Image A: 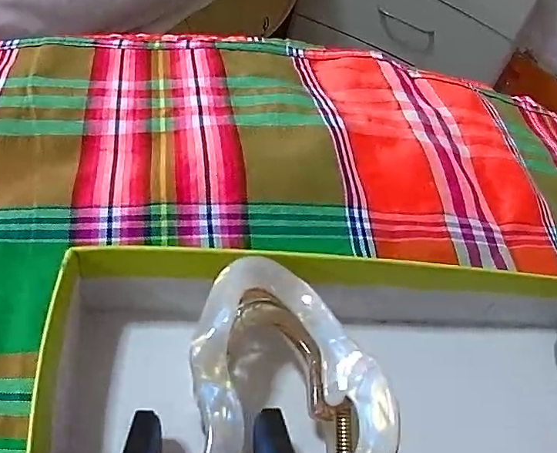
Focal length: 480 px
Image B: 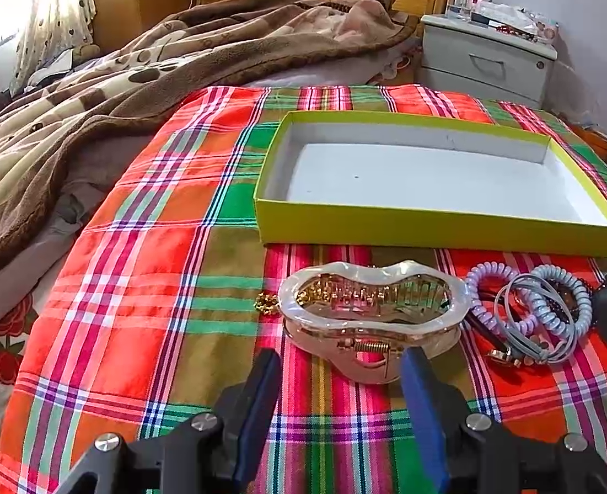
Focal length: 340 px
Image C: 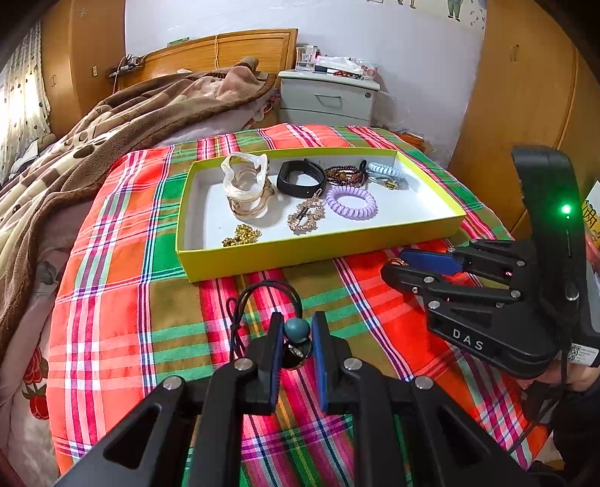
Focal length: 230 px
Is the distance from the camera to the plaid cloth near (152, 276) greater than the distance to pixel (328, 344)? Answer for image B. Yes.
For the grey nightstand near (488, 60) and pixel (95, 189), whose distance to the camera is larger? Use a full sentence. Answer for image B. Between the grey nightstand near (488, 60) and pixel (95, 189), the greater distance from the camera belongs to the grey nightstand near (488, 60).
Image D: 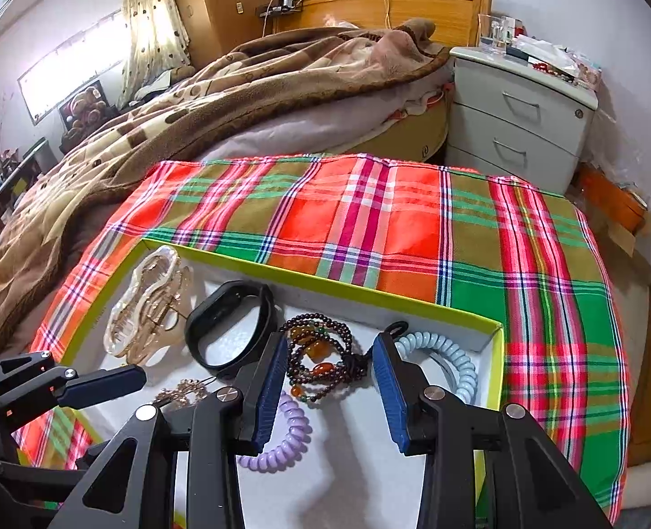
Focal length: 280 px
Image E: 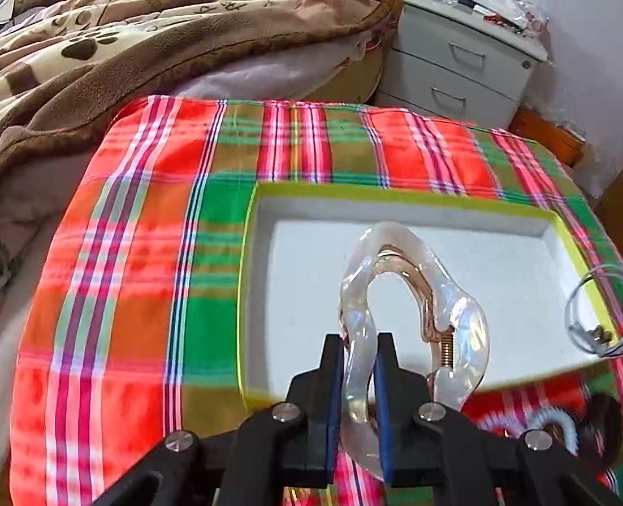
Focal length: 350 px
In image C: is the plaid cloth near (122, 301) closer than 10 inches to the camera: Yes.
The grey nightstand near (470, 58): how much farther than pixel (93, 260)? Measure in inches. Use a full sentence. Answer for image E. Along the optical axis, the grey nightstand near (470, 58) lies beyond pixel (93, 260) by 19.8 inches.
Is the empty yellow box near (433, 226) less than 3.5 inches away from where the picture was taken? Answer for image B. No.
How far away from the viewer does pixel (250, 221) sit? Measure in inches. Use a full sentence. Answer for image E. The distance from the camera to pixel (250, 221) is 8.9 inches.
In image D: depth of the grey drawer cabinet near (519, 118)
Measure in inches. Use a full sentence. By my estimate, the grey drawer cabinet near (519, 118) is 19.5 inches from the camera.
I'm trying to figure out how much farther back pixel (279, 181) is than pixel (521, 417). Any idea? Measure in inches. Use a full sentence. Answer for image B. The difference in camera distance, pixel (279, 181) minus pixel (521, 417), is 5.6 inches.
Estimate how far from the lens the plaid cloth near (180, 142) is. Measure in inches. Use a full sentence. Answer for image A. Measured from the camera, the plaid cloth near (180, 142) is 7.7 inches away.
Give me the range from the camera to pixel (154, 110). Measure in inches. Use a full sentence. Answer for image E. The depth of pixel (154, 110) is 12.9 inches.
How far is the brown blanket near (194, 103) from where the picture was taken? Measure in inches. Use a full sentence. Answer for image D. The brown blanket near (194, 103) is at a depth of 26.5 inches.
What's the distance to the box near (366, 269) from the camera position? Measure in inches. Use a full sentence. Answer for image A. The photo places the box near (366, 269) at a depth of 5.8 inches.
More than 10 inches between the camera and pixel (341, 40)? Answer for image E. Yes.
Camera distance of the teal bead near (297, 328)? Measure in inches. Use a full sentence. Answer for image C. By my estimate, the teal bead near (297, 328) is 4.0 inches from the camera.
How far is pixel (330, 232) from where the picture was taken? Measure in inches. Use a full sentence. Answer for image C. The photo places pixel (330, 232) at a depth of 6.5 inches.
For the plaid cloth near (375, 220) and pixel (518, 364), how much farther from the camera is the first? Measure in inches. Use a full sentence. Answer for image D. Behind pixel (518, 364), at a greater camera distance, sits the plaid cloth near (375, 220), by 3.3 inches.
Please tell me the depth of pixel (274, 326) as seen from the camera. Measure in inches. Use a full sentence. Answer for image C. From the lens, pixel (274, 326) is about 3.9 inches away.
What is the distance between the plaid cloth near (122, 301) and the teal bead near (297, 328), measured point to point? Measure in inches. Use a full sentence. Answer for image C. The distance separating the plaid cloth near (122, 301) and the teal bead near (297, 328) is roughly 5.8 inches.
